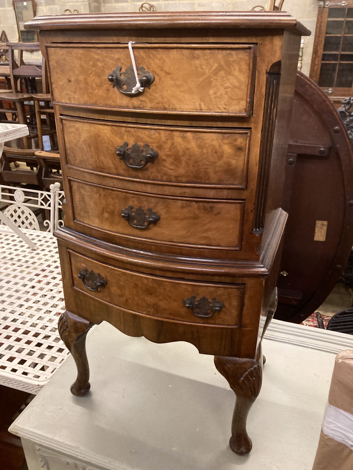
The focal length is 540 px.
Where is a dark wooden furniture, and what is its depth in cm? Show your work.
Pixel: (174, 179)
Edge pixels: (164, 15), (236, 452)
Size in the image = √((236 - 164)² + (452 - 15)²) = 443 px
Real size ≈ 87.3 cm
Depth = focal length × real size / size in the image = 540 × 87.3 / 443 = 106.4 cm
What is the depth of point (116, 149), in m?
1.056
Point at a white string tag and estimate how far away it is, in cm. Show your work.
Pixel: (134, 67)
Edge pixels: (130, 41), (138, 91)
Size in the image = √((138 - 130)² + (91 - 41)²) = 51 px
Real size ≈ 9.2 cm
Depth = focal length × real size / size in the image = 540 × 9.2 / 51 = 97.4 cm
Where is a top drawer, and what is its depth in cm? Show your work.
Pixel: (168, 70)
Edge pixels: (50, 72), (253, 82)
Size in the image = √((253 - 50)² + (82 - 72)²) = 203 px
Real size ≈ 36.5 cm
Depth = focal length × real size / size in the image = 540 × 36.5 / 203 = 97.1 cm
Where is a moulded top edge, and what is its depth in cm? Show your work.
Pixel: (173, 20)
Edge pixels: (24, 25), (297, 20)
Size in the image = √((297 - 24)² + (25 - 20)²) = 273 px
Real size ≈ 46.3 cm
Depth = focal length × real size / size in the image = 540 × 46.3 / 273 = 91.6 cm
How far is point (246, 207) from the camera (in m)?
1.034
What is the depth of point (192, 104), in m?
0.975
